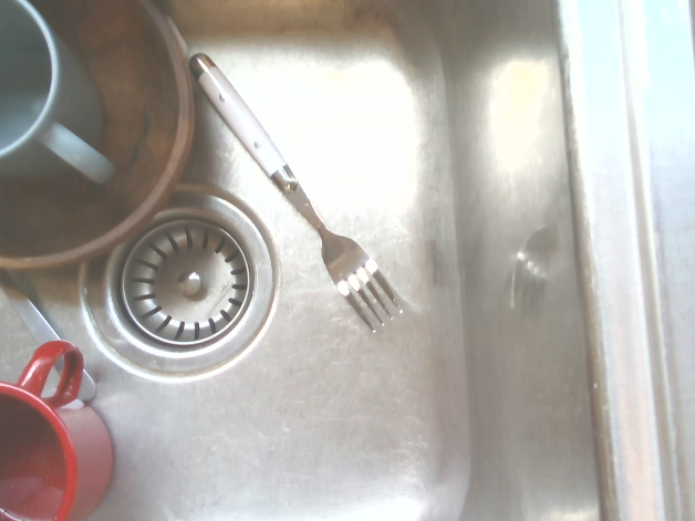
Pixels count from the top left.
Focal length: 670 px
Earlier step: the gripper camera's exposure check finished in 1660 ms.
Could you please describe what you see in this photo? The photo looks down into a stainless steel sink with a round drain strainer. A fork with a pale handle lies on the bottom of the sink, and a red mug sits at the lower left near another piece of metal, partly hidden. At the upper left is a brown bowl with a greyish mug inside it.
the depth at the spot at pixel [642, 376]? about 20.4 centimetres
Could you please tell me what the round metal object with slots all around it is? A sink drain strainer
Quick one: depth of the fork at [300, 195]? about 40.9 centimetres
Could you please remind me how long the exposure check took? 1660 ms
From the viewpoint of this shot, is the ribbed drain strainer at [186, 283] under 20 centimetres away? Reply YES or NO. NO
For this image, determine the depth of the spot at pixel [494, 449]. about 35.1 centimetres
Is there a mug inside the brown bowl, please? Yes, there is a greyish mug inside the brown bowl.
